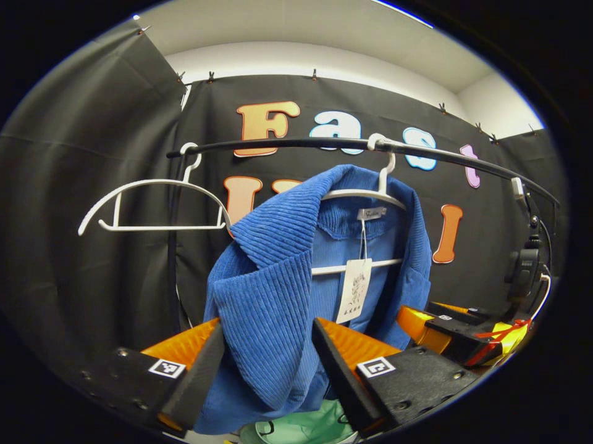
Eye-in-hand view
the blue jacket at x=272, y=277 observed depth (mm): 117
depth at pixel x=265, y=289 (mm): 115
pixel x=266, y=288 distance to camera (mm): 115
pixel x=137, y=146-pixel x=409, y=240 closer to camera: pixel x=409, y=240
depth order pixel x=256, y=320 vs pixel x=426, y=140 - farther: pixel x=426, y=140
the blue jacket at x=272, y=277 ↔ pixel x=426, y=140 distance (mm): 951
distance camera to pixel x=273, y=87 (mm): 739
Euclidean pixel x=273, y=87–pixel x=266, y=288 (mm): 1003
